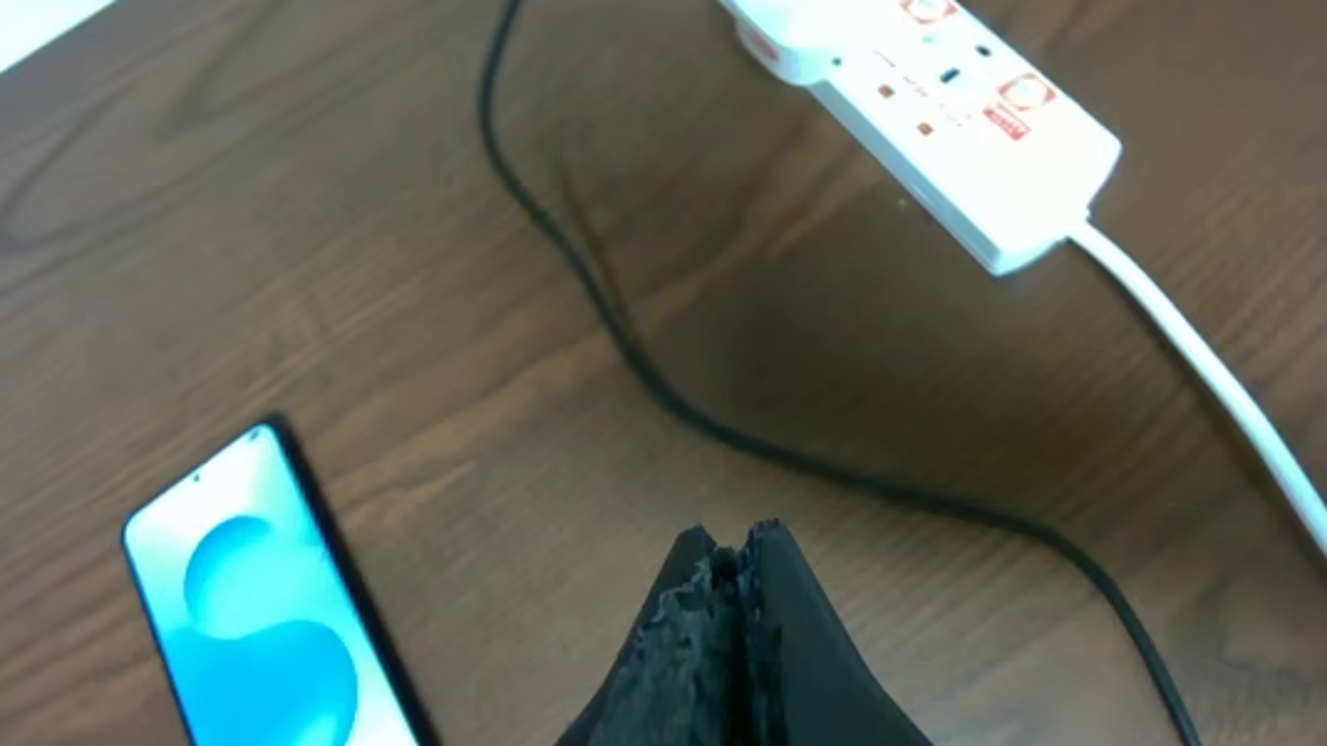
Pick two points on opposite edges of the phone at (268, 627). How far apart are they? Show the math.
True size ≈ 7.6 cm
Edges: (168, 675), (361, 584)
Apparent size = √((361 − 168)² + (675 − 584)²) = 213 px
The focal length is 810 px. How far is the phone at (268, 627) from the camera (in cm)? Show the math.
Distance from the camera = focal length × true size ÷ apparent size = 810 × 7.6 ÷ 213 = 28.9 cm
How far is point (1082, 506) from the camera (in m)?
0.27
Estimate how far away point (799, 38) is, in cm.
29.1
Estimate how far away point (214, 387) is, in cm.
34.0
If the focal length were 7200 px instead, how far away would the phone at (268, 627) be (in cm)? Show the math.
Distance from the camera = focal length × true size ÷ apparent size = 7200 × 7.6 ÷ 213 = 256.9 cm
